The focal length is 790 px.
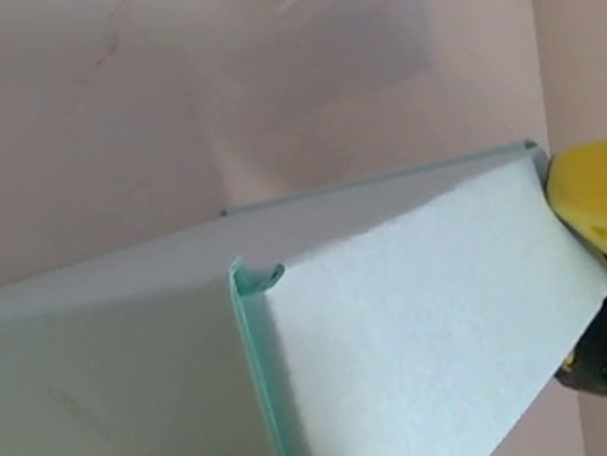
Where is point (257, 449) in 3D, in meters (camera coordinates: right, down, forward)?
(-0.006, 0.027, 0.093)

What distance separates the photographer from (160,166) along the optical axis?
23.2 centimetres

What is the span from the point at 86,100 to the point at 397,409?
135 millimetres

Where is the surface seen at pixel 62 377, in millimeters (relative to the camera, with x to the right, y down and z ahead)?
(-33, 21, 105)

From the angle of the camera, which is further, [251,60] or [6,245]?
[251,60]

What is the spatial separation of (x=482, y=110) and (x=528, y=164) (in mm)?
374

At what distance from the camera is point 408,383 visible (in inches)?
4.53

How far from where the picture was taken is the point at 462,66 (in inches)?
20.47

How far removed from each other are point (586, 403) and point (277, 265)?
0.71 meters

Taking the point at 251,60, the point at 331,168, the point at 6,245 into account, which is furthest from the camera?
the point at 331,168

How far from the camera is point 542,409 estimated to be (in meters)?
0.57

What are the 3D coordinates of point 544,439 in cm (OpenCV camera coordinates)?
(16.8, 14.8, 56.2)

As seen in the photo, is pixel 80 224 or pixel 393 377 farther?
pixel 80 224

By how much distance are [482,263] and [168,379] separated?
0.07 meters

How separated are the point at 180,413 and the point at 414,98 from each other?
0.36 meters

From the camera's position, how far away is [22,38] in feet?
0.63

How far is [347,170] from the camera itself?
1.128 ft

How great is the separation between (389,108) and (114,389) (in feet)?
1.04

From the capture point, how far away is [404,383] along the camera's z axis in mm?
115

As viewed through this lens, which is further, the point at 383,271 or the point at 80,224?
the point at 80,224

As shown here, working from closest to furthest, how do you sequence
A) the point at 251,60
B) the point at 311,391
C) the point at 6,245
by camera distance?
the point at 311,391 → the point at 6,245 → the point at 251,60

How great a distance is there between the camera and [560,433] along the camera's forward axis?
1.980ft

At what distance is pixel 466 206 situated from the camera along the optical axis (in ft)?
0.49
